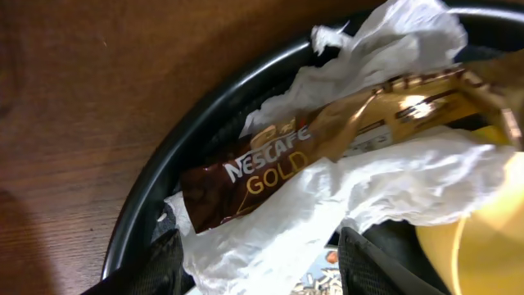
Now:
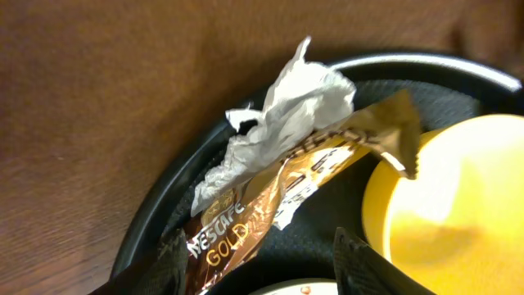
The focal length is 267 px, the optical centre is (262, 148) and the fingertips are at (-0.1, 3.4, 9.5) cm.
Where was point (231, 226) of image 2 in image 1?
[288, 153]
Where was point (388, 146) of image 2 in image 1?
[512, 103]
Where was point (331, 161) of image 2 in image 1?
[420, 113]
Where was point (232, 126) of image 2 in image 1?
[315, 47]
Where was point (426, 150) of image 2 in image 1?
out of view
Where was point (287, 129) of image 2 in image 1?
[377, 62]
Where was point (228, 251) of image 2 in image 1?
[276, 180]
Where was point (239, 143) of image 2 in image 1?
[311, 74]
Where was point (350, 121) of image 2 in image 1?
[468, 65]
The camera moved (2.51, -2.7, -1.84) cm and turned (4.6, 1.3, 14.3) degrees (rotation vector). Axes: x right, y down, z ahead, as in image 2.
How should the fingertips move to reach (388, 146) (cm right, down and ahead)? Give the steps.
In image 1: (512, 103)
Lens distortion: small
Without the rotation = (512, 103) rotated by (-4.6, -1.3, -14.3) degrees = (481, 68)
Disparity in x = 481 - 388 = 93 px
Pixels from centre = 481 - 262 = 219 px
Depth = (focal length * move right - pixels from centre * move ahead) / disparity = (267 * 2.51 - 219 * (-1.84)) / 93 = (670.17 - (-402.96)) / 93 = 1073.13 / 93 = 11.5 cm
Right of the camera = (x - centre x) * depth / focal length = (388 - 262) * 11.5 / 267 = 5.4 cm
Down from the camera = (y - centre y) * depth / focal length = (146 - 148) * 11.5 / 267 = -0.1 cm
Offset = (right, down, depth) - fingertips = (5.4, -0.1, 11.5) - (-0.1, 3.4, 9.5) = (5.5, -3.5, 2.0) cm
Would closing now pinch that exact spot? no
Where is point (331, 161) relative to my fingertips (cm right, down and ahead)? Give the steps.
In image 1: (420, 113)
Lens distortion: small
Without the rotation = (420, 113) rotated by (-4.6, -1.3, -14.3) degrees = (400, 99)
Disparity in x = 400 - 331 = 69 px
Pixels from centre = 400 - 262 = 138 px
Depth = (focal length * move right - pixels from centre * move ahead) / disparity = (267 * 2.51 - 138 * (-1.84)) / 69 = (670.17 - (-253.92)) / 69 = 924.09 / 69 = 13.4 cm
Right of the camera = (x - centre x) * depth / focal length = (331 - 262) * 13.4 / 267 = 3.5 cm
Down from the camera = (y - centre y) * depth / focal length = (161 - 148) * 13.4 / 267 = 0.7 cm
Offset = (right, down, depth) - fingertips = (3.5, 0.7, 13.4) - (-0.1, 3.4, 9.5) = (3.6, -2.7, 3.9) cm
Would closing now pinch that exact spot? no
